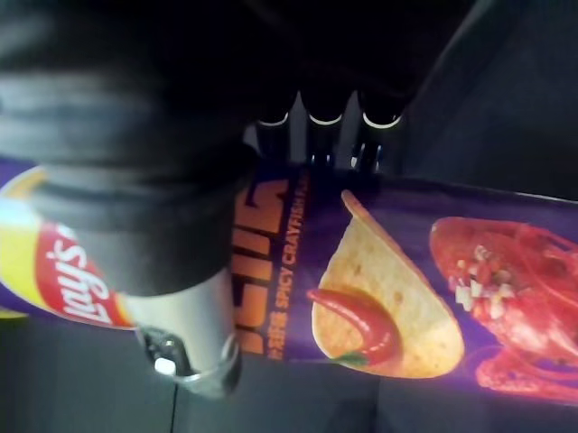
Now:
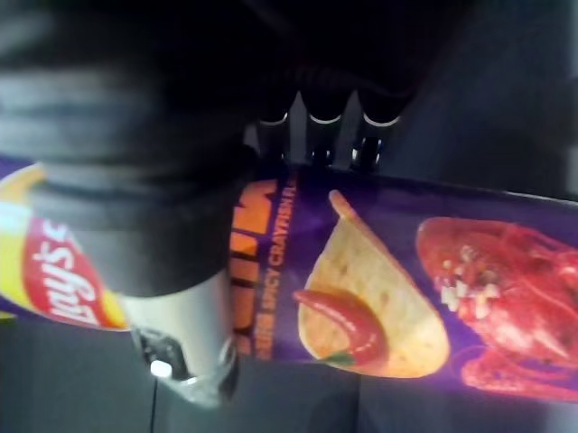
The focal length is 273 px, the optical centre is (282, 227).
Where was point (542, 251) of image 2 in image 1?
moved
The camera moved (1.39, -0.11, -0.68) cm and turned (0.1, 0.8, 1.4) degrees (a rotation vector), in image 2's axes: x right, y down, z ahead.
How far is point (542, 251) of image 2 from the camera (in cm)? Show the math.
Match in image 1: it moved, so can't triangulate
Estimated depth ≈ 8.2 cm
